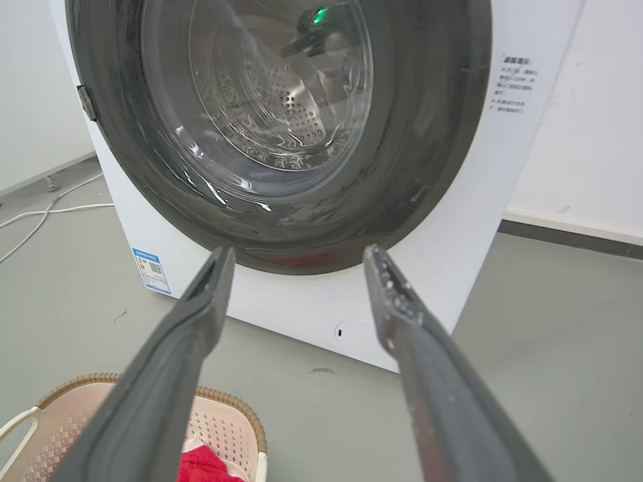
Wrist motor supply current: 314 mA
Query: Which sits closer to the camera, the spot at pixel (607,250) or the spot at pixel (183,373), in this frame?
Result: I'd say the spot at pixel (183,373).
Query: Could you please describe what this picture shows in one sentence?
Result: A two-fingered gripper is in front of a white front-loading washing machine with a round dark door, with a basket holding red and white fabric on the grey floor nearby.
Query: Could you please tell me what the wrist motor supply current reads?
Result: 314 mA
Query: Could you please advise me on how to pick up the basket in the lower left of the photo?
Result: Lift it by its handle and keep it level so that the contents don't spill out.
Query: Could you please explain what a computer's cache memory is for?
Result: It keeps frequently used data close to the processor so that it can be accessed more quickly.
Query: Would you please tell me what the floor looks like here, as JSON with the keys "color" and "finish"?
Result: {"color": "grey", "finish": "smooth"}
